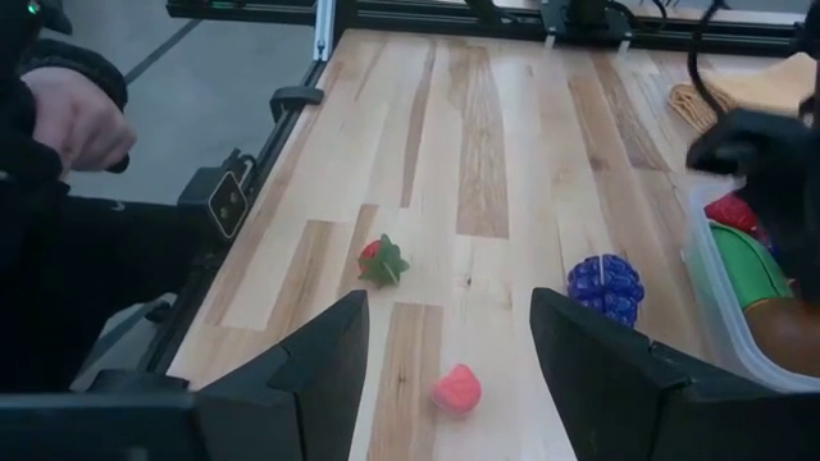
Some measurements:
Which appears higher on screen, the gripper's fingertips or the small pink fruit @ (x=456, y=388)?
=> the gripper's fingertips
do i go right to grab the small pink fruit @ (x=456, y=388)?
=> yes
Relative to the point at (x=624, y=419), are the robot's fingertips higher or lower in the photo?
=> higher
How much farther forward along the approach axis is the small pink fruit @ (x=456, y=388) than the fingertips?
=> 0.103 metres
